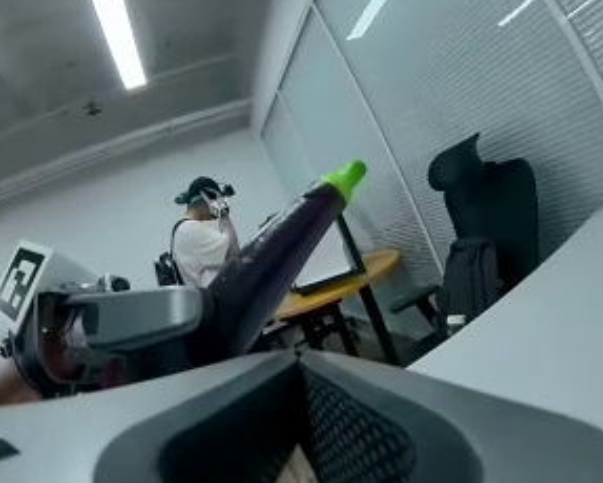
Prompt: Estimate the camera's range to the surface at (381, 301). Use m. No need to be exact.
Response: 2.66 m

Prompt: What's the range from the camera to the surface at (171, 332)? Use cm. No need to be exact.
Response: 16 cm

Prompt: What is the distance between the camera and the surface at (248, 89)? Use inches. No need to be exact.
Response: 142 in

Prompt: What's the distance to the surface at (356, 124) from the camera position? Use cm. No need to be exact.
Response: 195 cm

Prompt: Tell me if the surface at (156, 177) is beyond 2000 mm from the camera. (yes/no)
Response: yes

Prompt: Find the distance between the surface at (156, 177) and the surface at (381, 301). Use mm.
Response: 3048 mm

